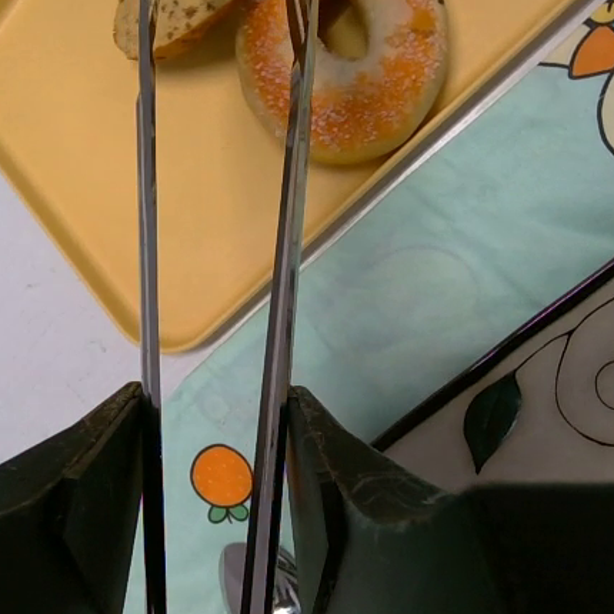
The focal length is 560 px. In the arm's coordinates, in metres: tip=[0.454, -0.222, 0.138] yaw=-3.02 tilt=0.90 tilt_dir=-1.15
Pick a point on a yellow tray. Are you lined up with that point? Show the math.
Yellow tray: pixel (42, 79)
Spot straight below the gripper: (317, 360)
Error right in the image ≈ -0.151 m
Error up in the image ≈ 0.150 m
Image right, in the arm's axes = (cos(yaw), sin(yaw)) = (cos(-3.02), sin(-3.02)) = (-0.993, -0.121)
Image up, in the arm's axes = (-sin(yaw), cos(yaw)) = (0.121, -0.993)
Move = error right × image right + error up × image up = -0.151 × (-0.993, -0.121) + 0.150 × (0.121, -0.993) = (0.168, -0.131) m
Goal = tip + move = (0.454, -0.222) + (0.168, -0.131) = (0.622, -0.353) m
Distance to move = √(0.168² + (-0.131)²) = 0.213 m
Lined up (within 0.02 m)? 0.213 ≥ 0.02, so no
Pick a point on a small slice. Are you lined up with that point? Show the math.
Small slice: pixel (187, 9)
Spot straight below the gripper: (317, 360)
Error right in the image ≈ -0.044 m
Error up in the image ≈ 0.149 m
Image right, in the arm's axes = (cos(yaw), sin(yaw)) = (cos(-3.02), sin(-3.02)) = (-0.993, -0.121)
Image up, in the arm's axes = (-sin(yaw), cos(yaw)) = (0.121, -0.993)
Move = error right × image right + error up × image up = -0.044 × (-0.993, -0.121) + 0.149 × (0.121, -0.993) = (0.062, -0.143) m
Goal = tip + move = (0.454, -0.222) + (0.062, -0.143) = (0.516, -0.365) m
Distance to move = √(0.062² + (-0.143)²) = 0.156 m
Lined up (within 0.02 m)? 0.156 ≥ 0.02, so no
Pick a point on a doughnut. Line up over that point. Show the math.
Doughnut: pixel (371, 100)
Spot straight below the gripper: (317, 360)
Error right in the image ≈ 0.030 m
Error up in the image ≈ 0.103 m
Image right, in the arm's axes = (cos(yaw), sin(yaw)) = (cos(-3.02), sin(-3.02)) = (-0.993, -0.121)
Image up, in the arm's axes = (-sin(yaw), cos(yaw)) = (0.121, -0.993)
Move = error right × image right + error up × image up = 0.030 × (-0.993, -0.121) + 0.103 × (0.121, -0.993) = (-0.017, -0.106) m
Goal = tip + move = (0.454, -0.222) + (-0.017, -0.106) = (0.437, -0.328) m
Distance to move = √((-0.017)² + (-0.106)²) = 0.107 m
Lined up before moving (within 0.02 m)? 0.107 ≥ 0.02, so no
